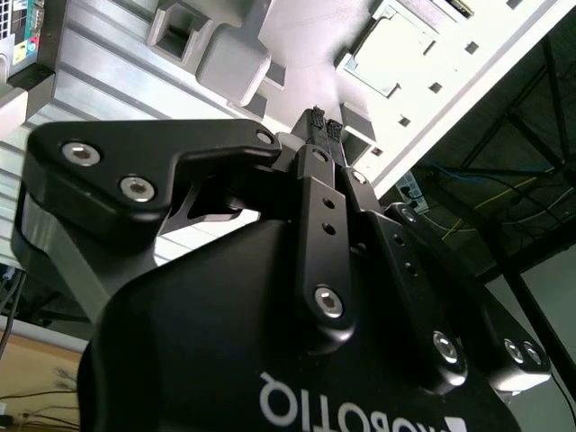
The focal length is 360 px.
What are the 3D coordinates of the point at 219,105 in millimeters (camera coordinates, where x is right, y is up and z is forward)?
(-61, 100, 327)

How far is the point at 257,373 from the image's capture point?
62mm

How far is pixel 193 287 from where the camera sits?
2.68 inches

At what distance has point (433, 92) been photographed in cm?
32.1

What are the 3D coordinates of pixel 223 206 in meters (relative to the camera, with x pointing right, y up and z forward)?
(-0.021, 0.003, 0.123)

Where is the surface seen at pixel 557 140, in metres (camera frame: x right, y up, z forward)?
(0.955, 0.260, 1.239)

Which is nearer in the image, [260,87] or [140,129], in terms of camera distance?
[140,129]

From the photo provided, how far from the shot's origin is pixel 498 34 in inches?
11.28

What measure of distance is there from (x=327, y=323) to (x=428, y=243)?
0.06 meters

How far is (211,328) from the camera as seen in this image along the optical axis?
0.209 feet

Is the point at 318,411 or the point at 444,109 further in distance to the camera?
the point at 444,109

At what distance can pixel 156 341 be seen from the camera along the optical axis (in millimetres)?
57

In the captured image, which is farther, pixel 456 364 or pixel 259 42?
pixel 259 42

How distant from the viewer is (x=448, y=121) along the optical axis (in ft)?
1.11

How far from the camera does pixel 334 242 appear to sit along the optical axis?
0.09m

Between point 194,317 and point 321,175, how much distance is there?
7.0 cm

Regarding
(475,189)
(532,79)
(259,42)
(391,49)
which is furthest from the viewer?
(475,189)

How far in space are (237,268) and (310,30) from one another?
0.26 metres

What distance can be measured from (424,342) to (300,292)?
0.03 metres

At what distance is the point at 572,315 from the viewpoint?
107.1cm

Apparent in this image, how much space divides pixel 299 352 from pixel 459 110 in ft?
1.08

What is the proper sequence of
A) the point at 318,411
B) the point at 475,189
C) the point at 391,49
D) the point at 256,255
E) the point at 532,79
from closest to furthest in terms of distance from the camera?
the point at 318,411 → the point at 256,255 → the point at 391,49 → the point at 532,79 → the point at 475,189

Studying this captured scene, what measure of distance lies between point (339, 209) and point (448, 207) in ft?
4.79
